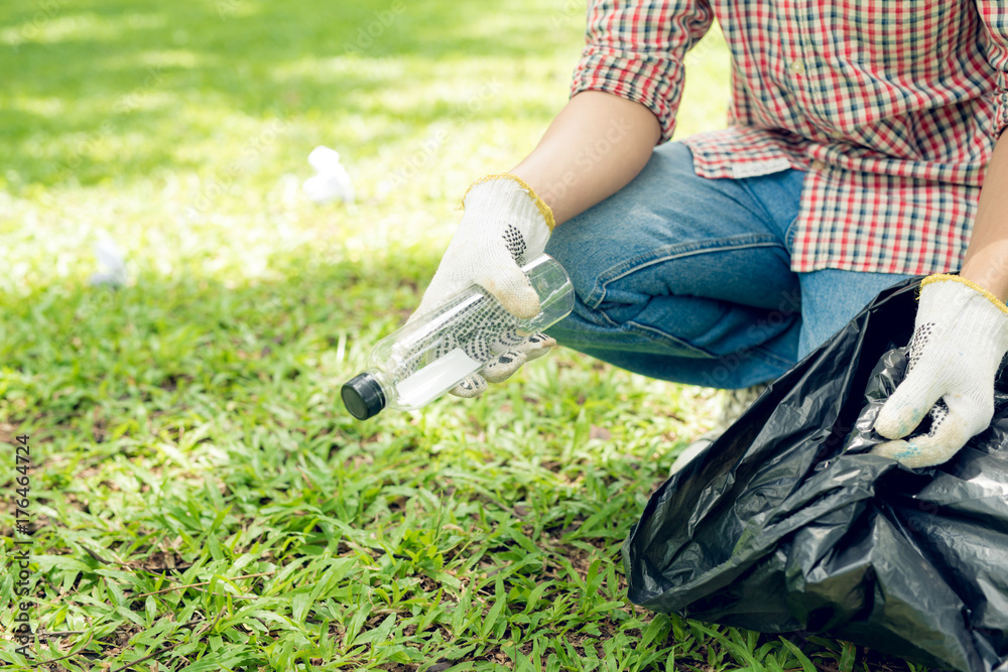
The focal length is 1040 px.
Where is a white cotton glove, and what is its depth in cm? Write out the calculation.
Pixel: (496, 266)
Endpoints: (480, 393), (502, 173)
Size in pixels = sqrt((502 - 480)**2 + (393 - 173)**2) = 221 px
Real size ~ 16.5 cm
Distance from the camera = focal length * real size / size in pixels = 1040 * 16.5 / 221 = 77.6 cm
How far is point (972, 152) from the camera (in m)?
0.83
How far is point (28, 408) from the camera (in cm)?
106.5
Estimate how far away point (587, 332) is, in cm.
89.5
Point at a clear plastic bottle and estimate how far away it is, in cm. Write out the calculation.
Pixel: (454, 343)
Endpoints: (345, 405), (569, 278)
Size in pixels = sqrt((569 - 345)**2 + (405 - 278)**2) = 257 px
Real size ~ 19.5 cm
Distance from the camera = focal length * real size / size in pixels = 1040 * 19.5 / 257 = 78.9 cm
